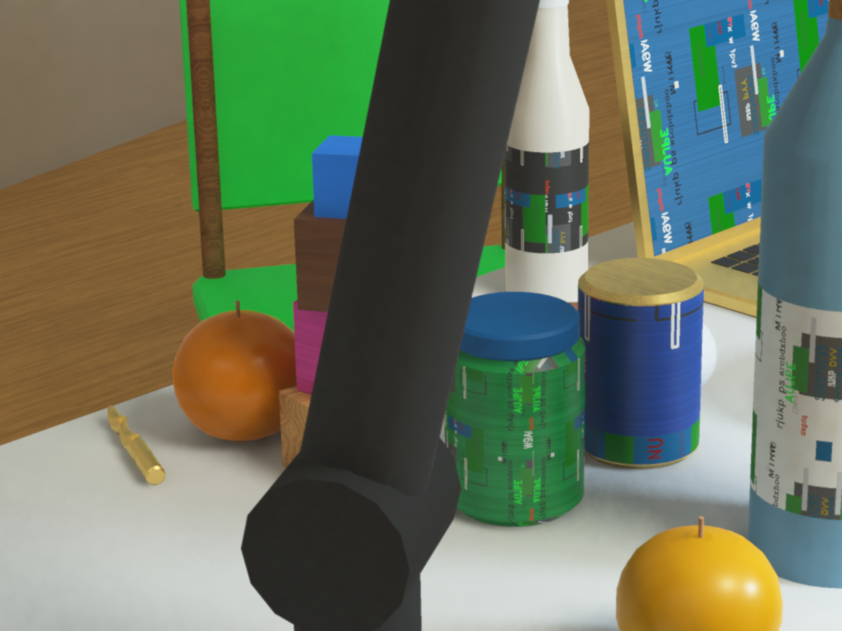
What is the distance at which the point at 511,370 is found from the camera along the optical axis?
1.11m

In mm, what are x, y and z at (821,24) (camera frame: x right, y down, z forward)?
(317, -231, 1627)

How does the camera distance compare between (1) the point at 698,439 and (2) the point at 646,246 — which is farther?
(2) the point at 646,246

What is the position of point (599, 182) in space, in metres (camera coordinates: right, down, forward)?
(0.383, -0.285, 4.399)

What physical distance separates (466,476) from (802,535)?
7.51 inches

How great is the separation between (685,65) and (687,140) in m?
0.06

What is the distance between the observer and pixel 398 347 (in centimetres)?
84.3

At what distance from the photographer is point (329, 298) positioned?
1.17 m

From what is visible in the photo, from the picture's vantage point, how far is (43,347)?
3568mm

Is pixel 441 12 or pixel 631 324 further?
pixel 631 324

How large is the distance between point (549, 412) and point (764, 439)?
12.0 cm

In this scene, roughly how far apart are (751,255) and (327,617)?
0.73 m

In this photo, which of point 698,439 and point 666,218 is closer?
point 698,439

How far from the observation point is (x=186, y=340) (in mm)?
1250

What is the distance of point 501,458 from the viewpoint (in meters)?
1.13

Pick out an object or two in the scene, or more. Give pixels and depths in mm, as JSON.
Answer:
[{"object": "jar", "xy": [519, 410], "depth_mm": 1118}, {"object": "bottle", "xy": [548, 167], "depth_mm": 1440}]

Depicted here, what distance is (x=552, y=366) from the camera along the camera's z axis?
3.661ft

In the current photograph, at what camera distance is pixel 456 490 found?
929 millimetres
